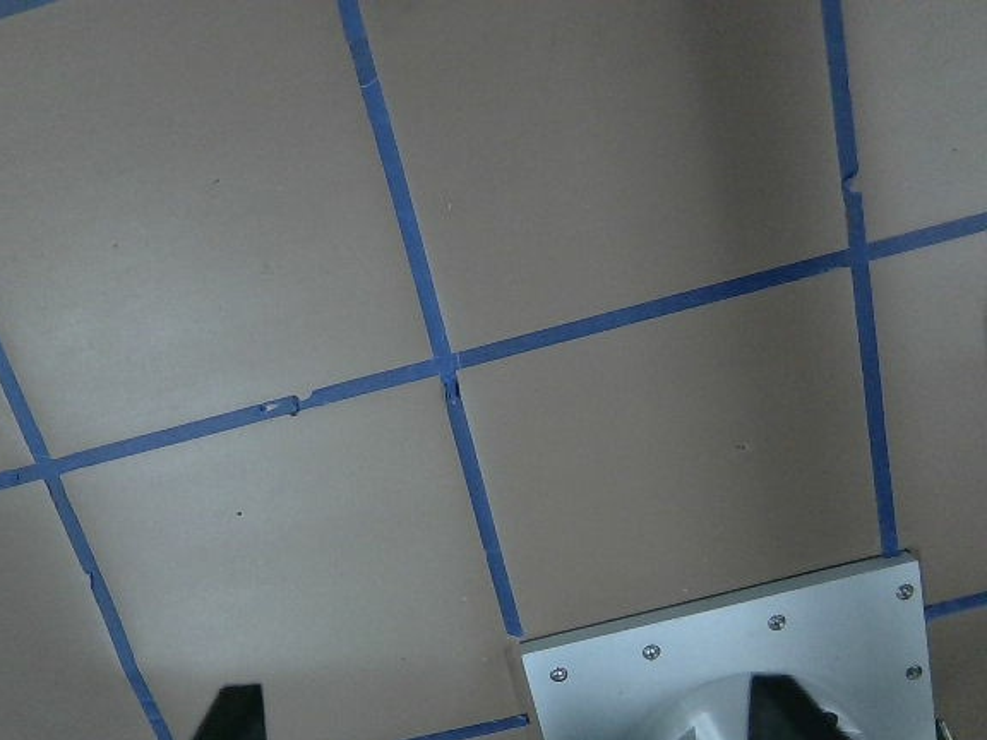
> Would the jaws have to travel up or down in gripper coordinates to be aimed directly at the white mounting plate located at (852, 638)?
down
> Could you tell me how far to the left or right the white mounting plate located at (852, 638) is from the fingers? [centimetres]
right: 25
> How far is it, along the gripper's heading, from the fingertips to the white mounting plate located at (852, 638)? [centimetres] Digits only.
33
